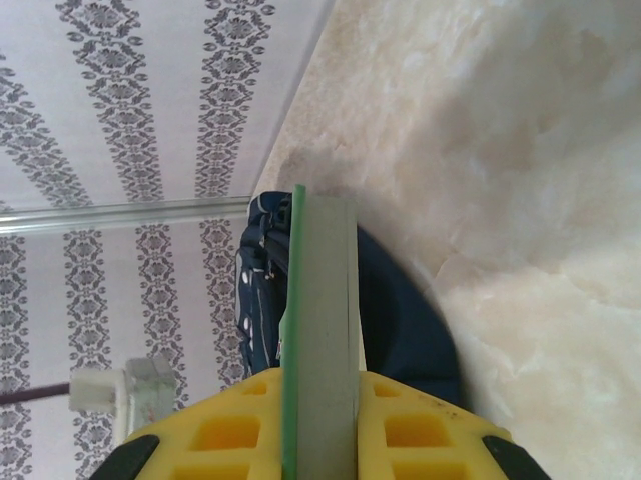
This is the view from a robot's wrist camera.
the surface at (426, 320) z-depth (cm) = 25.6
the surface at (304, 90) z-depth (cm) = 45.2
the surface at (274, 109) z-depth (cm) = 58.5
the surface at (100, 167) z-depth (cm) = 65.4
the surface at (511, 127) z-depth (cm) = 19.0
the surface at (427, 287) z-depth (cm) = 27.0
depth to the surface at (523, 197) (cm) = 18.8
